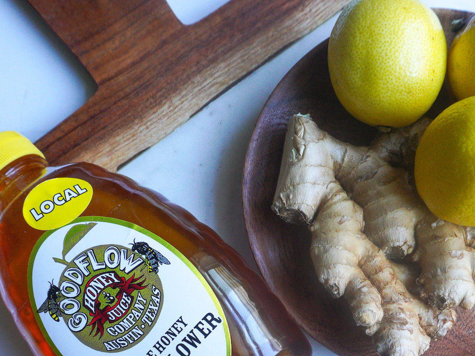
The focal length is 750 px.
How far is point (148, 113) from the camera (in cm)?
42.8
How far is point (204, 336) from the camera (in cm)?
36.8
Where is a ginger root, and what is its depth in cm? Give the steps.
Pixel: (381, 232)
Opposite edges: (291, 119), (453, 320)
Apparent size = √((453 − 291)² + (320 − 119)²) = 258 px
Actual size ≈ 13.2 cm
Depth = focal length × actual size ÷ apparent size = 750 × 13.2 ÷ 258 = 38.4 cm
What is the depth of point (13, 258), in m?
0.375
